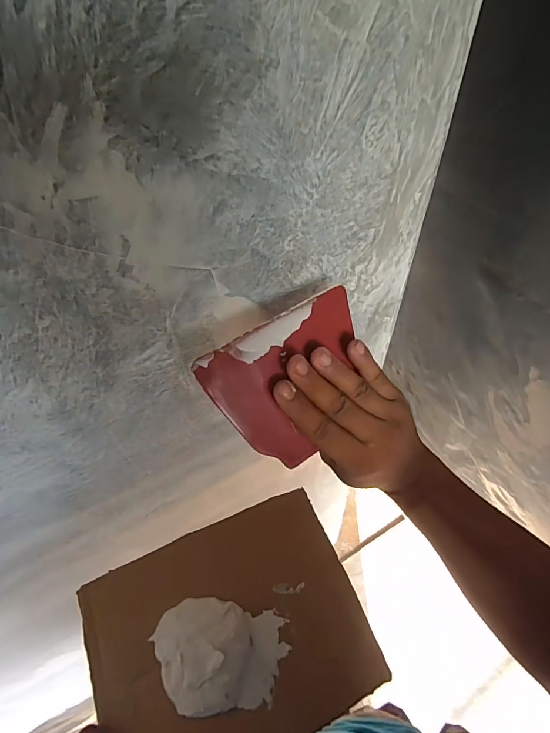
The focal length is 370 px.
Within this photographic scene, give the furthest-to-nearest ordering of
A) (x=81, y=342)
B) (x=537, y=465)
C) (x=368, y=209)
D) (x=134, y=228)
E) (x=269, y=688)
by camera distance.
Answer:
(x=537, y=465) → (x=269, y=688) → (x=368, y=209) → (x=81, y=342) → (x=134, y=228)

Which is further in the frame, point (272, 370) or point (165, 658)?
point (165, 658)

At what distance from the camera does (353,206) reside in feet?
0.859

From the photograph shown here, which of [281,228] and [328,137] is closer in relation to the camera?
[328,137]

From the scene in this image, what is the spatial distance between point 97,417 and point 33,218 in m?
0.148

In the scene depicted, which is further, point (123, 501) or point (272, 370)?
point (123, 501)

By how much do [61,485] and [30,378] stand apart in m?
0.123

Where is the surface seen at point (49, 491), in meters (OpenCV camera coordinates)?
(-0.186, 0.104, 0.305)

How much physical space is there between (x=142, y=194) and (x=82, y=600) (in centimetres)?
36.6

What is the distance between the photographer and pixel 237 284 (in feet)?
0.855

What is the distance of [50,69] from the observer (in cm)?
15.0

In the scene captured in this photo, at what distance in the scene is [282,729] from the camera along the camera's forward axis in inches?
11.61

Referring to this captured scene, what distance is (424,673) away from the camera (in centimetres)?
113.4

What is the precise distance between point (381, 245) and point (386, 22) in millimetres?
136

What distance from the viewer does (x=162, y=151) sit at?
0.611ft

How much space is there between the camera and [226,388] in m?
0.251

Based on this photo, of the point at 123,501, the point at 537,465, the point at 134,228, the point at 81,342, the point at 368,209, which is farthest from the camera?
the point at 537,465

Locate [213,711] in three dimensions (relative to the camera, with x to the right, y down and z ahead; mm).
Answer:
(-50, 281, 292)

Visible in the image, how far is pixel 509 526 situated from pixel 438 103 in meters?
0.343

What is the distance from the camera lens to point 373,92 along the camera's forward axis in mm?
215

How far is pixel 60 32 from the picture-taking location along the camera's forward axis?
14.5cm

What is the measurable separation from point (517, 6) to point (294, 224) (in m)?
0.314

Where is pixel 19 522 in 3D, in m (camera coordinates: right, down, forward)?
(-0.215, 0.132, 0.310)
